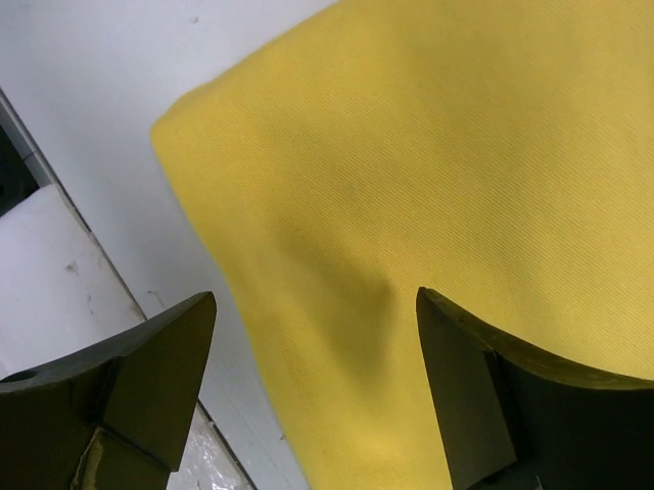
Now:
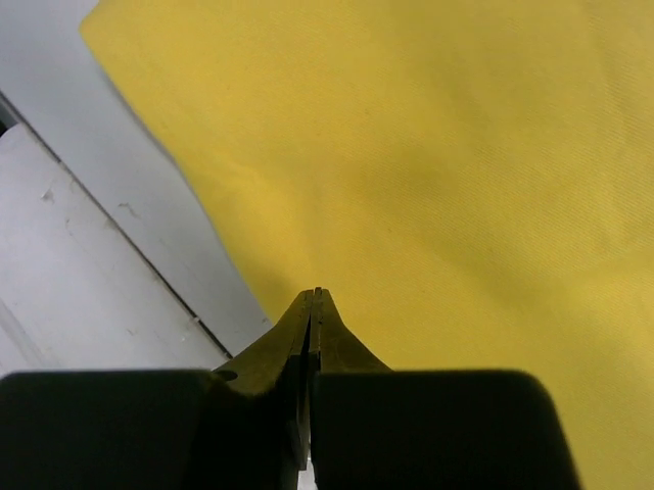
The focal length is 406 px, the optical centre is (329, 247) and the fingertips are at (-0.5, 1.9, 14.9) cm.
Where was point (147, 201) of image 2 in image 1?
[179, 297]
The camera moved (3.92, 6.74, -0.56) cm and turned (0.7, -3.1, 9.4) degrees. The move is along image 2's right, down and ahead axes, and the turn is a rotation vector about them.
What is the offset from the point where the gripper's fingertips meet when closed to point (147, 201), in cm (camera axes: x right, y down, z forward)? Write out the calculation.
In image 1: (179, 297)
Lens distortion: small
Corrected for the turn = (179, 297) rotated by (-0.7, 3.1, -9.4) degrees = (213, 323)
Disparity in y = 323 − 201 = 122 px
Pixels from centre = 323 − 247 = 76 px
Depth = (focal length × move down − pixels from centre × move ahead) ÷ disparity = (406 × 6.74 − 76 × (-0.56)) ÷ 122 = (2736.44 − (-42.56)) ÷ 122 = 2779 ÷ 122 = 22.8 cm
Right of the camera = (x − centre x) × depth ÷ focal length = (147 − 329) × 22.8 ÷ 406 = -10.2 cm
Down from the camera = (y − centre y) × depth ÷ focal length = (201 − 247) × 22.8 ÷ 406 = -2.6 cm
Offset = (right, down, depth) − fingertips = (-10.2, -2.6, 22.8) − (-0.5, 1.9, 14.9) = (-9.7, -4.5, 7.9) cm
If I closed now, would that point be between the fingertips? no
